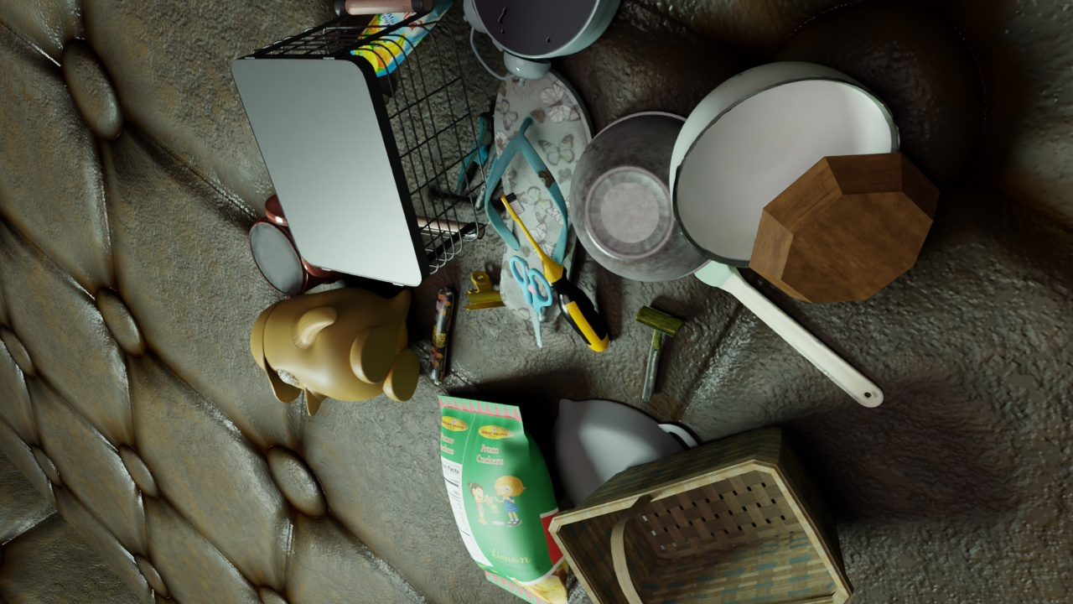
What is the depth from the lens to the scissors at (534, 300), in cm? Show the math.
Edges: (510, 257), (542, 347)
True span across the line of sight ~ 9.5 cm
Span in pixels = sqrt((542 - 510)**2 + (347 - 257)**2) = 96 px
Focal length ~ 770 px
Depth = focal length * true span / span in pixels = 770 * 9.5 / 96 = 76.2 cm
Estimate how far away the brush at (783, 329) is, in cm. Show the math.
Edges: (704, 264), (883, 401)
True span across the line of sight ~ 19.0 cm
Span in pixels = sqrt((883 - 704)**2 + (401 - 264)**2) = 225 px
Depth = focal length * true span / span in pixels = 770 * 19.0 / 225 = 65.0 cm
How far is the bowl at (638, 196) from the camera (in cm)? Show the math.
Edges: (644, 111), (644, 282)
True span across the line of sight ~ 13.9 cm
Span in pixels = 282 - 111 = 171 px
Depth = focal length * true span / span in pixels = 770 * 13.9 / 171 = 62.6 cm
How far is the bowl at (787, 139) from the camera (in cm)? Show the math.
Edges: (683, 235), (870, 92)
True span across the line of sight ~ 16.6 cm
Span in pixels = sqrt((870 - 683)**2 + (235 - 92)**2) = 235 px
Depth = focal length * true span / span in pixels = 770 * 16.6 / 235 = 54.4 cm
